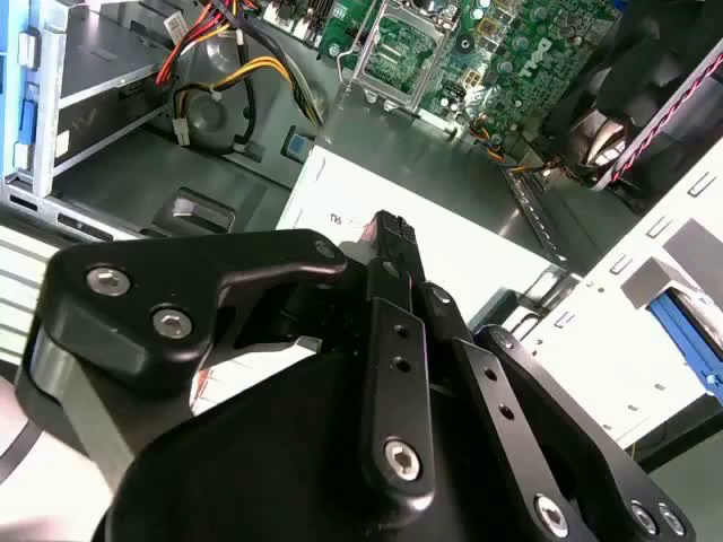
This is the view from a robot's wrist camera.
### Estimate the camera's range to the spot at pixel [517, 355].
Options: 2.4 cm | 25.0 cm | 5.3 cm | 11.5 cm
11.5 cm

### In three-dimensional space, how far apart are the spot at pixel [517, 355] and the spot at pixel [519, 364]?
0.5 cm.

### How much more depth does the spot at pixel [611, 342] have than the spot at pixel [428, 499]?
Options: 69.9 cm | 12.5 cm | 39.4 cm | 22.2 cm
39.4 cm

### How far is the spot at pixel [514, 363] located from the spot at pixel [382, 17]?
Options: 12.7 cm | 25.6 cm | 51.6 cm | 103.9 cm
25.6 cm

### Estimate the distance that separates the spot at pixel [428, 499] and the spot at pixel [611, 342].
Options: 27.8 cm | 79.0 cm | 46.8 cm
46.8 cm

